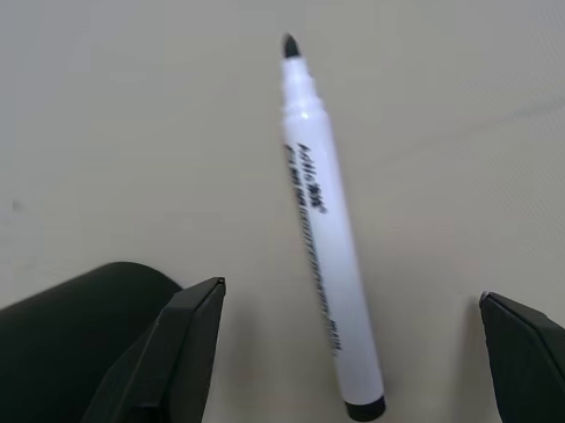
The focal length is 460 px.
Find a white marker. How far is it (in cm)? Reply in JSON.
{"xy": [327, 243], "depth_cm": 13.4}
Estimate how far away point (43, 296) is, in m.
0.143
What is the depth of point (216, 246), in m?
0.160
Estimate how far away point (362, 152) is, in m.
0.133
